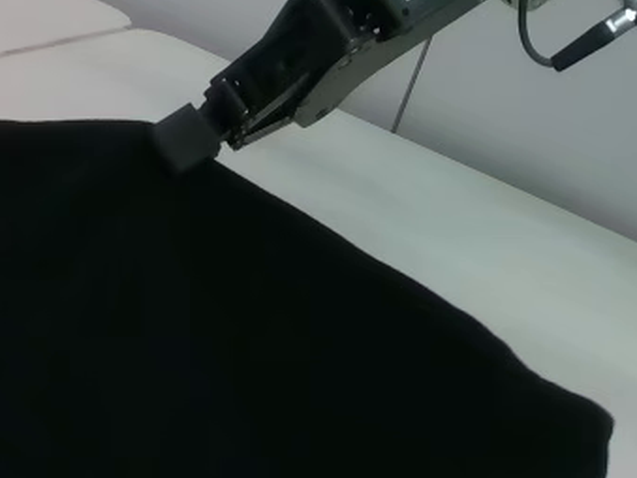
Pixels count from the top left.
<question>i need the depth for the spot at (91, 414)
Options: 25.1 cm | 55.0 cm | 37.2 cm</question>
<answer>37.2 cm</answer>
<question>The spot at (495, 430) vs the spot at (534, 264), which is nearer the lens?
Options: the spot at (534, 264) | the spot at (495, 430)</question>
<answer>the spot at (495, 430)</answer>
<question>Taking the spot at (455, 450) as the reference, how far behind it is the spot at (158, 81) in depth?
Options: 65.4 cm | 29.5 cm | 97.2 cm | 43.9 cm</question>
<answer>29.5 cm</answer>
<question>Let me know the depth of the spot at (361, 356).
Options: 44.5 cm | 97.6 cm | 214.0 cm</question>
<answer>44.5 cm</answer>
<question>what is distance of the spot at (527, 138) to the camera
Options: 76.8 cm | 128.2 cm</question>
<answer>76.8 cm</answer>
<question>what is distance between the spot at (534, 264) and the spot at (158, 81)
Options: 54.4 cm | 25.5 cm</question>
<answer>25.5 cm</answer>
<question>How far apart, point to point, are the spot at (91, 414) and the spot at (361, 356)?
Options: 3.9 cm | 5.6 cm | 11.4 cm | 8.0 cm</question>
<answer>11.4 cm</answer>
